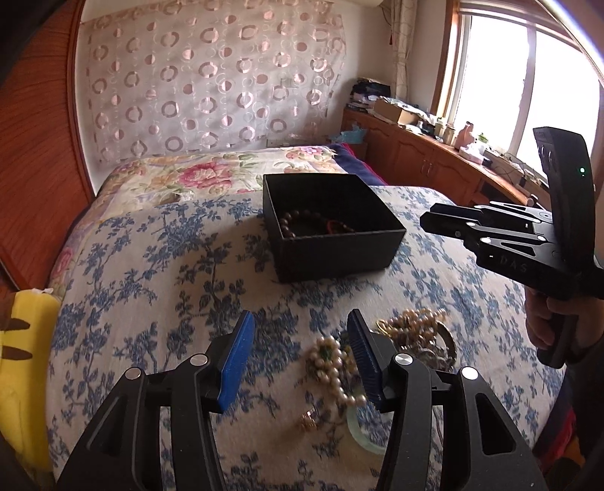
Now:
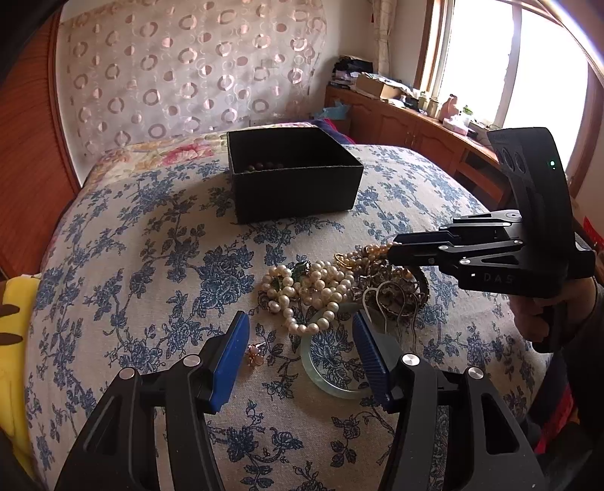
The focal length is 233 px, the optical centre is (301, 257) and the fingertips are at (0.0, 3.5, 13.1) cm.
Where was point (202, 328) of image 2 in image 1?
[252, 396]
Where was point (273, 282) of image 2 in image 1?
[320, 351]
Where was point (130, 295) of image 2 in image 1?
[168, 355]
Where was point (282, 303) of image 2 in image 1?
[331, 375]
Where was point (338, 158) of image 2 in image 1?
[374, 209]
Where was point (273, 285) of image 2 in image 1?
[321, 354]
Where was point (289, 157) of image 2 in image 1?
[326, 205]
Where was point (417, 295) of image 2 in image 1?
[446, 360]
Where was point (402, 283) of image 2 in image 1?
[435, 350]
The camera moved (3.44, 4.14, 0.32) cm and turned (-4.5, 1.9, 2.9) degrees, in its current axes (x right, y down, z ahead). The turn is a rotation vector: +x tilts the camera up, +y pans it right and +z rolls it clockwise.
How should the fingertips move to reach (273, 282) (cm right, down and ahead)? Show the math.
Same point in image 1: (320, 351)
Lens distortion: too large to triangulate
Depth: about 17.5 cm
Right of the camera = (x - centre x) * depth / focal length = (273 - 301) * 17.5 / 233 = -2.1 cm
Down from the camera = (y - centre y) * depth / focal length = (282 - 257) * 17.5 / 233 = 1.9 cm
Offset = (right, down, depth) - fingertips = (-2.1, 1.9, 17.5) - (0.0, 3.5, 13.1) = (-2.1, -1.6, 4.4) cm
Between the fingers? no
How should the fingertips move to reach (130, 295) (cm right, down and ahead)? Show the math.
Same point in image 1: (168, 355)
Lens distortion: too large to triangulate
Depth: about 15.6 cm
Right of the camera: about -14.5 cm
Down from the camera: about 3.2 cm
Offset = (right, down, depth) - fingertips = (-14.5, 3.2, 15.6) - (0.0, 3.5, 13.1) = (-14.5, -0.3, 2.5) cm
Between the fingers? no
